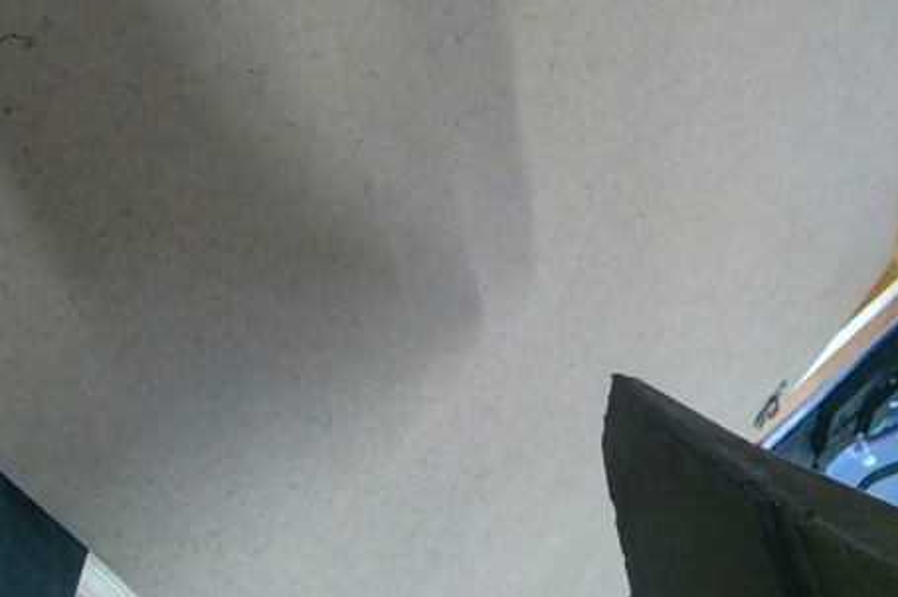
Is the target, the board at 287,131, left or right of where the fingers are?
left

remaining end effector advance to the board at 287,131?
about 0.020 m

